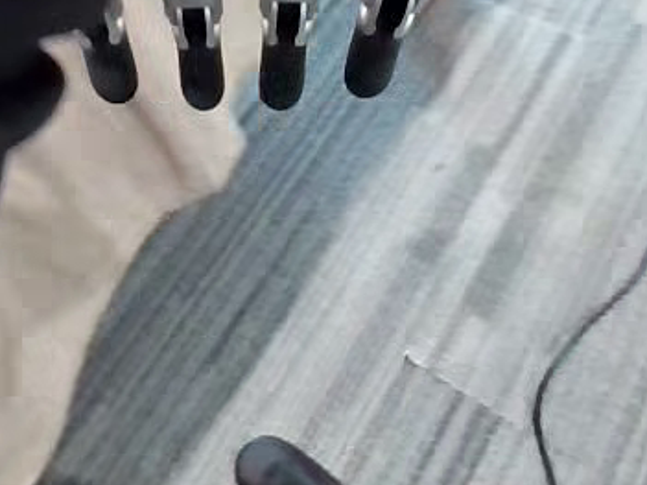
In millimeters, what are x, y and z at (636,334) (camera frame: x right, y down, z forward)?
(329, 97, 647)

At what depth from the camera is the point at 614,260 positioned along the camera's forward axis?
0.677 metres

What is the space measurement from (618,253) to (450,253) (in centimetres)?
18.3

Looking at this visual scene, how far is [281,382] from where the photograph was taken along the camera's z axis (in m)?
0.622

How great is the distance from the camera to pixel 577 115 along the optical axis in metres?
0.744

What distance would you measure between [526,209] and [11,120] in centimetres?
66.9

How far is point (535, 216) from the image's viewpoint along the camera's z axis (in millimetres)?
694

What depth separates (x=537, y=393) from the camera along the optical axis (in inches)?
24.53

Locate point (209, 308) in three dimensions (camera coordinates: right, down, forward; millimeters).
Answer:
(-130, 75, 648)

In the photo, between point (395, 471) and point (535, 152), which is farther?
point (535, 152)

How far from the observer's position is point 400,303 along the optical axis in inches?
25.75

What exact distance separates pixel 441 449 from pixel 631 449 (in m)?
0.184

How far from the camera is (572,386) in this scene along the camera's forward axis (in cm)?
62.7

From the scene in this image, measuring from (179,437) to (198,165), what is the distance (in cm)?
29.9

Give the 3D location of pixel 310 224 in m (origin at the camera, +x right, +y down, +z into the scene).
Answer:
(-0.016, -0.022, 0.687)

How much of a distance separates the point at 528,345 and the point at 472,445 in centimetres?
12.2

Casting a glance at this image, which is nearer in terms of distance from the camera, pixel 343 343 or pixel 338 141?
pixel 343 343

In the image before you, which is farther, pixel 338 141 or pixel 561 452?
pixel 338 141

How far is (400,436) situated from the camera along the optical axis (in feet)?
1.986

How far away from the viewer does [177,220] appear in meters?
0.686

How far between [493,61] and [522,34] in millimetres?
62
